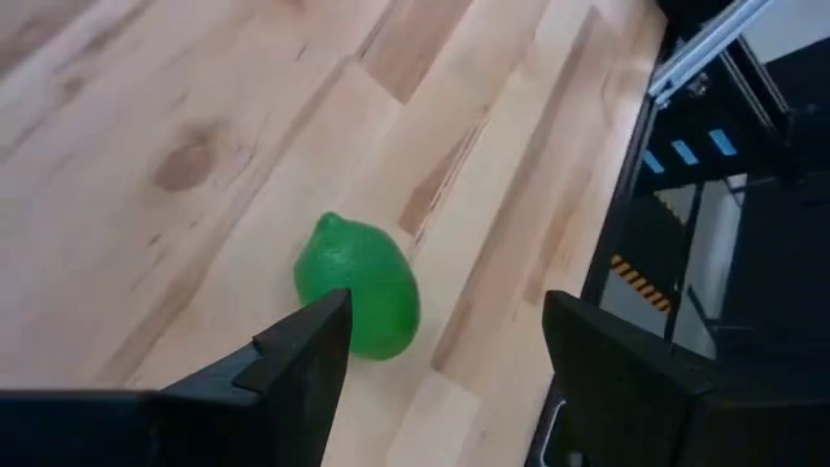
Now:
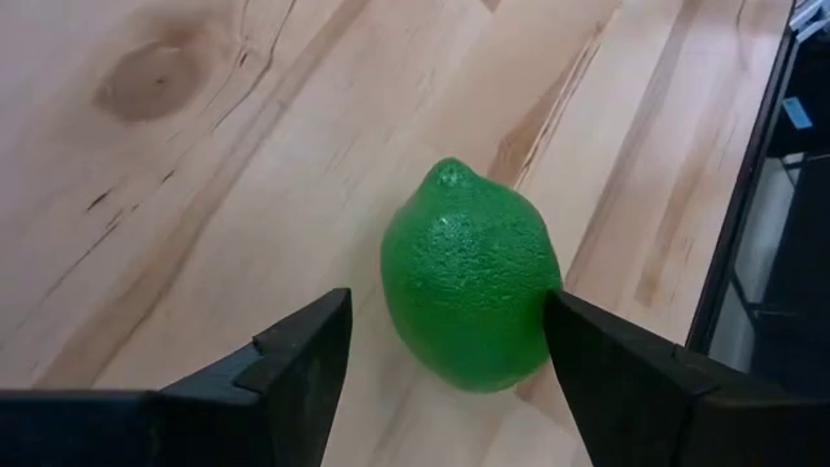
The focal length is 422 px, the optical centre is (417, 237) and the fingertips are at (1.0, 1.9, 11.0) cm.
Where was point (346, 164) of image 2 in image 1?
[306, 210]
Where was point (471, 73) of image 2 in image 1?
[390, 146]
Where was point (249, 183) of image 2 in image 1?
[244, 226]
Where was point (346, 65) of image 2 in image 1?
[306, 148]
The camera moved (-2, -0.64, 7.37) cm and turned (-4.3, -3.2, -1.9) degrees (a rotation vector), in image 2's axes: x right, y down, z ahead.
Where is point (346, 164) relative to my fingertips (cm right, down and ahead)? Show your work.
Match in image 1: (306, 210)
Lens distortion: small, but the point shifts too little to triangulate reliably
Depth ≈ 13.1 cm
Right of the camera = (x - centre x) × depth / focal length = (346 - 417) × 13.1 / 422 = -2.2 cm
Down from the camera = (y - centre y) × depth / focal length = (164 - 237) × 13.1 / 422 = -2.3 cm
From the fingertips = (right, down, depth) - fingertips = (-2.2, -2.3, 13.1) - (1.0, 1.9, 11.0) = (-3.2, -4.2, 2.1) cm
Between the fingers? no
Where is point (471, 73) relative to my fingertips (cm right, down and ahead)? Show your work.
Match in image 1: (390, 146)
Lens distortion: small
Corrected for the turn = (390, 146) rotated by (4.3, 3.2, 1.9) degrees = (417, 112)
Parallax in x = 417 - 471 = -54 px
Pixels from centre = 417 - 417 = 0 px
Depth = (focal length × move right - pixels from centre × move ahead) / parallax = (422 × (-2) - 0 × 7.37) / (-54) = (-844 - 0) / (-54) = -844 / (-54) = 15.6 cm
Right of the camera = (x - centre x) × depth / focal length = (471 - 417) × 15.6 / 422 = 2.0 cm
Down from the camera = (y - centre y) × depth / focal length = (73 - 237) × 15.6 / 422 = -6.1 cm
From the fingertips = (right, down, depth) - fingertips = (2.0, -6.1, 15.6) - (1.0, 1.9, 11.0) = (1.0, -8.0, 4.6) cm
Between the fingers? no
